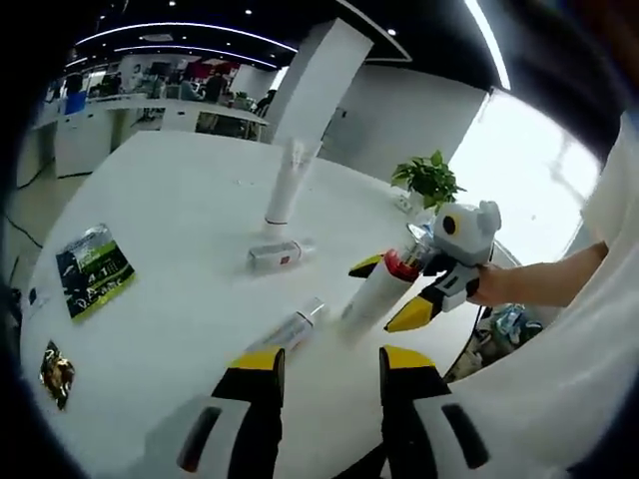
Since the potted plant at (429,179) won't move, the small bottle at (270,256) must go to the right in the image to meet it.
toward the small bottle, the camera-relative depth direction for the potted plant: closer
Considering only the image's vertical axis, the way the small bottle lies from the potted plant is down.
